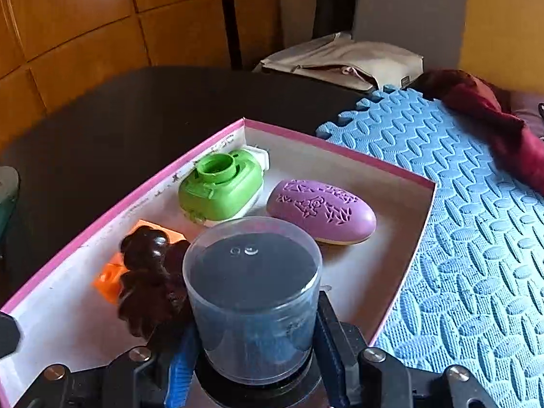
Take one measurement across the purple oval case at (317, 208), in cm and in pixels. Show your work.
Actual size: about 7.2 cm
Opposite edges: (274, 187), (370, 235)
Size in pixels = sqrt((370 - 274)^2 + (235 - 187)^2) = 107 px
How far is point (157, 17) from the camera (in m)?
0.779
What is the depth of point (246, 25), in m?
1.072
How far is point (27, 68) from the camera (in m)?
0.546
